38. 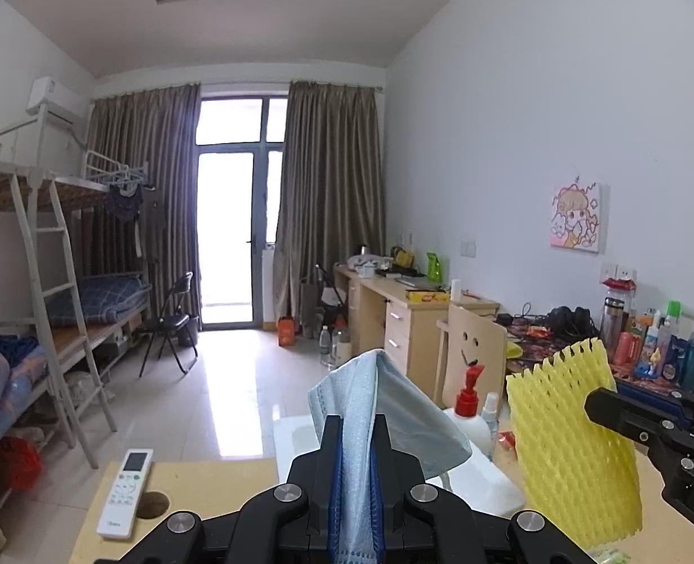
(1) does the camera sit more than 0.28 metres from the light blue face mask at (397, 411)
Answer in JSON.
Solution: {"answer": false}
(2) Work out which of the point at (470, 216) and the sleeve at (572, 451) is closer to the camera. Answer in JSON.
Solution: {"answer": "sleeve at (572, 451)"}
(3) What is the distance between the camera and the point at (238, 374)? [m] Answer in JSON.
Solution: {"answer_m": 2.50}
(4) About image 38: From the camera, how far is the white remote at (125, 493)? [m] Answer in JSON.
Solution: {"answer_m": 0.33}
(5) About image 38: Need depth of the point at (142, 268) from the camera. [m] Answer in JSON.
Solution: {"answer_m": 3.10}
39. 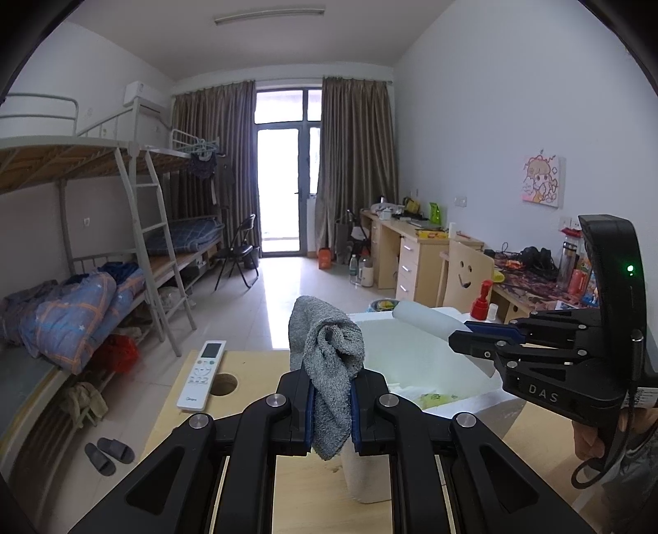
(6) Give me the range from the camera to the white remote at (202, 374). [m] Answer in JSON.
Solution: {"answer_m": 0.38}
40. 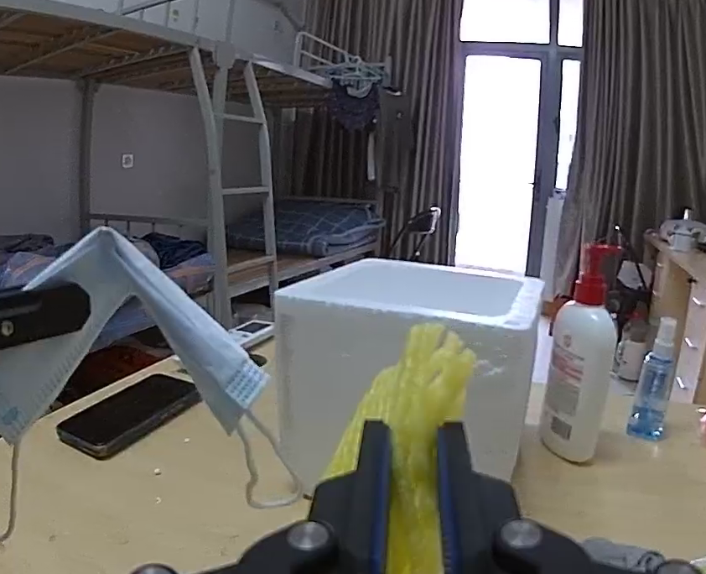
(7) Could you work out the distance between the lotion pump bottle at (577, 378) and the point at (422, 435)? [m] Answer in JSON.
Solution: {"answer_m": 0.35}
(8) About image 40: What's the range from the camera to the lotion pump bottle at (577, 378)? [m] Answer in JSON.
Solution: {"answer_m": 0.41}
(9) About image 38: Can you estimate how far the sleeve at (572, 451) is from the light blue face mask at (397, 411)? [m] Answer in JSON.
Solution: {"answer_m": 0.11}
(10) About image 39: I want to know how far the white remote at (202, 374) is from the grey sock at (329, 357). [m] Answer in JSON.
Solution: {"answer_m": 0.39}
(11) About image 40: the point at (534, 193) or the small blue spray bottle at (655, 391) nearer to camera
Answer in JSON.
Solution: {"answer": "small blue spray bottle at (655, 391)"}
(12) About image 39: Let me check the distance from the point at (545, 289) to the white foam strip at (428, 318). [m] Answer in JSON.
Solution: {"answer_m": 1.00}
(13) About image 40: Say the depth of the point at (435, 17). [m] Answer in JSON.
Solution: {"answer_m": 3.53}
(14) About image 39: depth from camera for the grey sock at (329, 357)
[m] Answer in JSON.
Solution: {"answer_m": 0.09}
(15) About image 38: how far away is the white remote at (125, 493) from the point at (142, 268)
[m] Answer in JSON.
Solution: {"answer_m": 3.33}
